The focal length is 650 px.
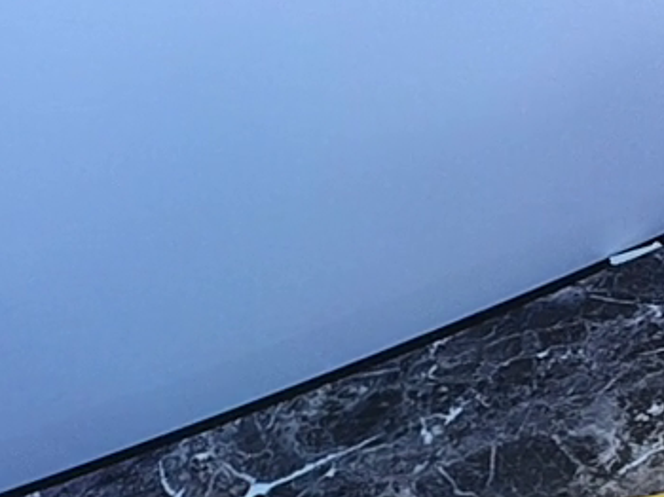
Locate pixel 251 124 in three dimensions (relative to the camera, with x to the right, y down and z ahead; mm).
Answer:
(-59, -92, 473)

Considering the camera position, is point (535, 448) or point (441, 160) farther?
point (441, 160)

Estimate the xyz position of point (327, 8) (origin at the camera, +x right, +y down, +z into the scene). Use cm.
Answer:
(-0.3, -17.4, 45.2)

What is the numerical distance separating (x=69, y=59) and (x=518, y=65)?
35.0cm

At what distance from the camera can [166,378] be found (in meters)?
0.546

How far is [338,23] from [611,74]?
0.262 m

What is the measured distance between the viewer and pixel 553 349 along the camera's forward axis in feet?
1.707

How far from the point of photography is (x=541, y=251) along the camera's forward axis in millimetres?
606

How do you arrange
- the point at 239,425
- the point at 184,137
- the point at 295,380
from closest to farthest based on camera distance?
the point at 184,137, the point at 239,425, the point at 295,380

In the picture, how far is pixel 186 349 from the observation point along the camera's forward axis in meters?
0.540

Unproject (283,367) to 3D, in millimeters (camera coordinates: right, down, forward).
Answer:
(-44, 106, 578)

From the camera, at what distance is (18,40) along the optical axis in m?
0.396

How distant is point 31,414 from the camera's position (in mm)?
522

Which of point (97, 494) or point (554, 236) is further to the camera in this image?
point (554, 236)

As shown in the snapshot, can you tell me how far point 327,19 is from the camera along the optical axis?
1.496 feet

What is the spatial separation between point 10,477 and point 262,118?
0.410 meters

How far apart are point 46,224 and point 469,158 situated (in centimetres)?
34.4

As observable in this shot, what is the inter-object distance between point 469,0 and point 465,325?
0.290m

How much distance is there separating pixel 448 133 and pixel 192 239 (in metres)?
0.222

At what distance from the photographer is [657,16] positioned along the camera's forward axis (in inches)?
20.86

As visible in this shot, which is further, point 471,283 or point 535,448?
point 471,283

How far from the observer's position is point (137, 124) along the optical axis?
448mm

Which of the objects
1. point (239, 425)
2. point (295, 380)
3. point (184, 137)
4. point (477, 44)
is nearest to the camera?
point (184, 137)
